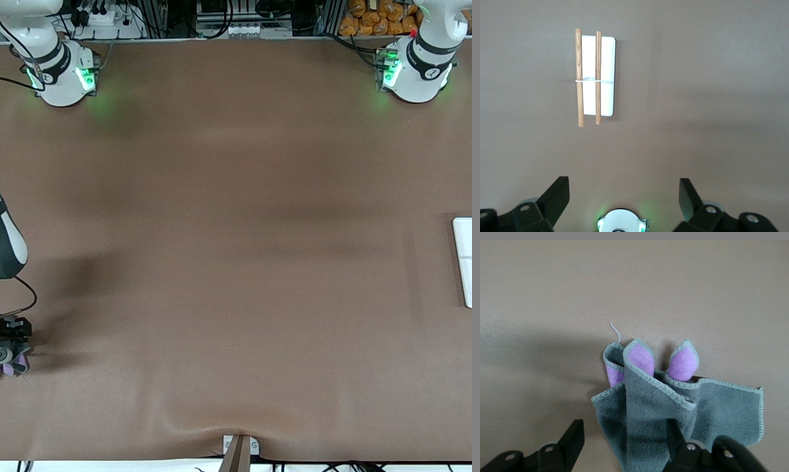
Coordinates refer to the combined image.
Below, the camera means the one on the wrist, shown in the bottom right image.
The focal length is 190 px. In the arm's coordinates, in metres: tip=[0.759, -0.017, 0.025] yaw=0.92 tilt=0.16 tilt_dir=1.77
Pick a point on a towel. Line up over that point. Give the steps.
Towel: pixel (673, 409)
Going straight down, the gripper lands at: (622, 420)
Offset right in the image ~ 0.039 m
Offset up in the image ~ 0.017 m
Image right, in the arm's axes = (cos(yaw), sin(yaw)) = (cos(0.92), sin(0.92)) = (0.606, 0.796)
Image up, in the arm's axes = (-sin(yaw), cos(yaw)) = (-0.796, 0.606)
Move = offset right * image right + offset up * image up = 0.039 * (0.606, 0.796) + 0.017 * (-0.796, 0.606) = (0.010, 0.041) m
New position = tip + move = (0.759, -0.017) + (0.010, 0.041) = (0.769, 0.024) m
Length of the move = sqrt(0.010**2 + 0.041**2) = 0.042 m
Lined up before the move (within 0.02 m)? 0.042 >= 0.02, so no
